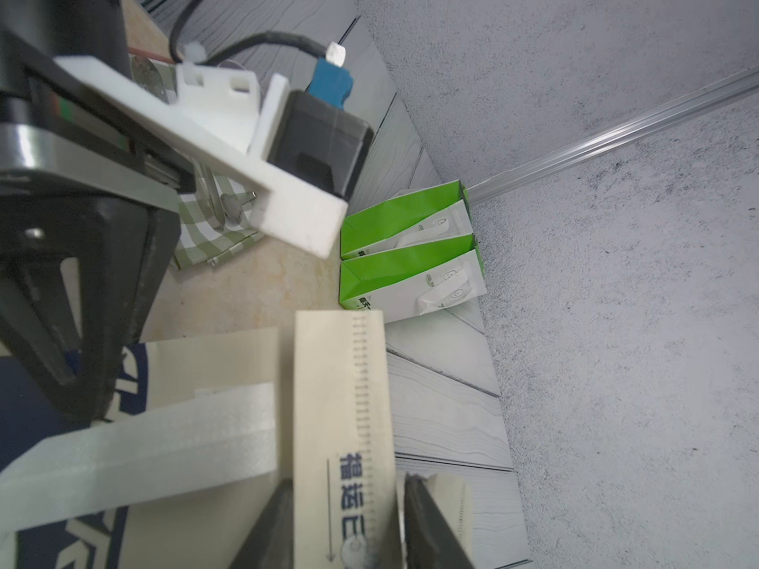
How far do you have to raise or lower the gripper, in its own frame, to point straight at the perforated seal strip @ (362, 380)?
A. 2.8 centimeters up B. 2.8 centimeters down
A.
How far away along the pointing direction is the perforated seal strip @ (362, 380) from the gripper fingertips?
1.0 centimeters
